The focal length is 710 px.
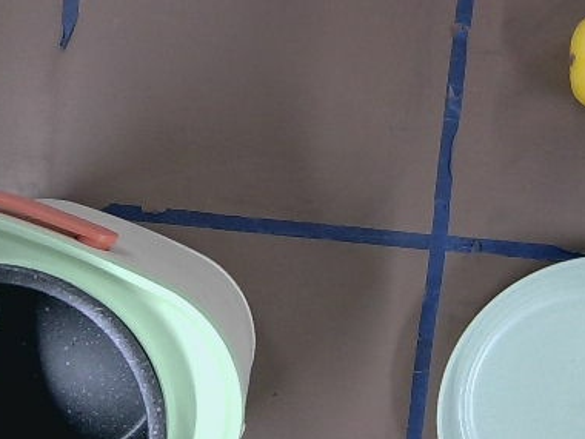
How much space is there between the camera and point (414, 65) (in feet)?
1.45

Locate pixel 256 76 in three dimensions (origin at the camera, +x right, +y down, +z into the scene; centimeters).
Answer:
(-2.3, -8.9, 44.5)

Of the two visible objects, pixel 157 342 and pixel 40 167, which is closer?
pixel 157 342

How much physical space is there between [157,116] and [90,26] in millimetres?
70

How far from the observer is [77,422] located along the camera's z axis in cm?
41.5

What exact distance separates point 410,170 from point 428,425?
0.17 metres

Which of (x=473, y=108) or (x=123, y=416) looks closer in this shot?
(x=123, y=416)

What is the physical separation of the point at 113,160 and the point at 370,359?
0.21 meters

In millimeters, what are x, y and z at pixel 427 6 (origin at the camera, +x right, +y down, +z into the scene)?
(82, -130, 438)

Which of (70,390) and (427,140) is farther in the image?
(427,140)

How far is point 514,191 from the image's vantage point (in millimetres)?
446

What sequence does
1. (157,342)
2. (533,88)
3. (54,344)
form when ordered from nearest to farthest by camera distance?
1. (157,342)
2. (54,344)
3. (533,88)

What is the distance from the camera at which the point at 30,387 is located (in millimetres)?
412

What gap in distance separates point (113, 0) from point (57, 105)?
0.244 feet

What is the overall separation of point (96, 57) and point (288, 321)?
207 millimetres

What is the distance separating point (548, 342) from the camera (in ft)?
1.46

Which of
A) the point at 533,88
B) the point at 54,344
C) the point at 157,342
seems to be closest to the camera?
the point at 157,342

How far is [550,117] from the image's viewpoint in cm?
44.2

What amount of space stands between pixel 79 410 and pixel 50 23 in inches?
9.40

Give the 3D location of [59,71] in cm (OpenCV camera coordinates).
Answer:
(-14.7, -9.3, 44.9)

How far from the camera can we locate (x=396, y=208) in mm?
449

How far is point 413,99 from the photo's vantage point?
443 millimetres

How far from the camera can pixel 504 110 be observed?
1.450 ft
